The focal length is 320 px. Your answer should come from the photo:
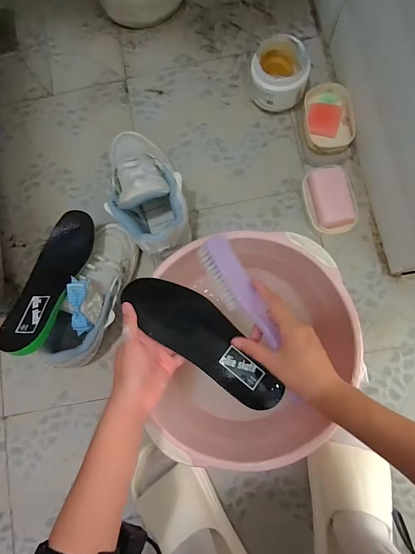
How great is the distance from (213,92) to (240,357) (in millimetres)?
520

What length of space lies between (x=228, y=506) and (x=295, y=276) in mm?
390

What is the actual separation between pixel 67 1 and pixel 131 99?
0.35 m

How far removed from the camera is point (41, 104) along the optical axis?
0.66 meters

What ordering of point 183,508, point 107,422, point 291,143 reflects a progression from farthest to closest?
point 291,143 > point 183,508 > point 107,422

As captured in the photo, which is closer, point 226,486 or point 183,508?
point 183,508

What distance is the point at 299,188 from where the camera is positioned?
0.59m

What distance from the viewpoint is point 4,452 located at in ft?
1.86

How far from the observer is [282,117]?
63.0cm

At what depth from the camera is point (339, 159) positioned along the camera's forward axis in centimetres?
61.1

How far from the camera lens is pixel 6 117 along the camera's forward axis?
66.8 cm

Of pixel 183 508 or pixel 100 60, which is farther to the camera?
pixel 100 60

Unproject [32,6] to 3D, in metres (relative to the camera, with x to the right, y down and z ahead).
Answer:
(-0.397, -0.612, 0.732)

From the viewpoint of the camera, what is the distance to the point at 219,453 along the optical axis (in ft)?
1.63

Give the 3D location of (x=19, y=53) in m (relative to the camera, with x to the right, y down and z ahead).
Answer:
(-0.403, -0.478, 0.692)

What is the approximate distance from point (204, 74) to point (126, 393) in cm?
61.5

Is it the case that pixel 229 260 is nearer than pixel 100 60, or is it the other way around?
pixel 229 260

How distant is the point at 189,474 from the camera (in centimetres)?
48.6

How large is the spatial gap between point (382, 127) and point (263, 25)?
1.160ft

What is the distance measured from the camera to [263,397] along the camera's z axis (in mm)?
406

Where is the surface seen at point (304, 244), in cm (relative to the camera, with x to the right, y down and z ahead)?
(13.3, -4.5, 44.2)

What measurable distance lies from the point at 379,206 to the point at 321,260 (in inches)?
7.83

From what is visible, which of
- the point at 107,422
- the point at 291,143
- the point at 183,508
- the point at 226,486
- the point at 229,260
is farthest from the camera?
the point at 291,143
